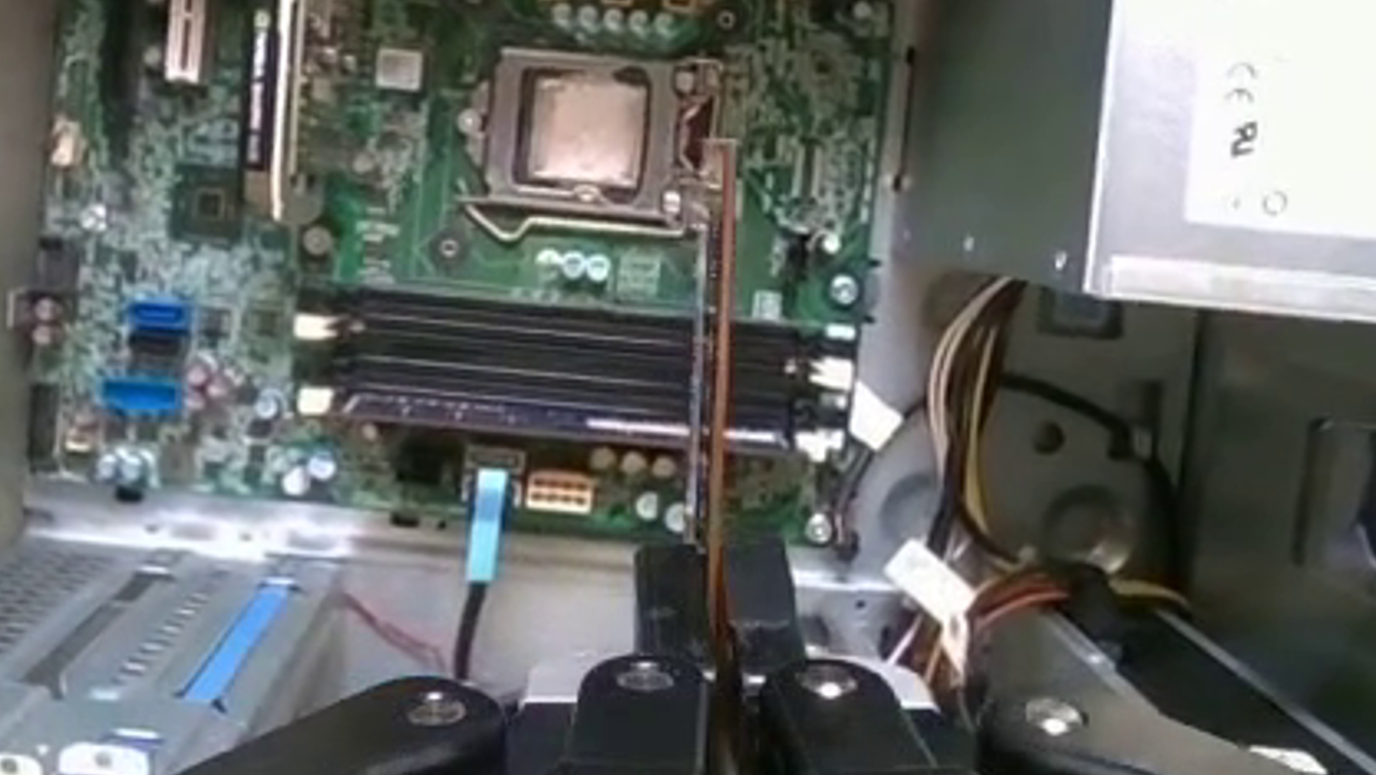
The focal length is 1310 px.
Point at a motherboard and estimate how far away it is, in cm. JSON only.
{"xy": [424, 18], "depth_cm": 38.6}
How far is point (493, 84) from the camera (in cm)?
38.5
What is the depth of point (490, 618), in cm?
41.0
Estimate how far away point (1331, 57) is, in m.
0.25
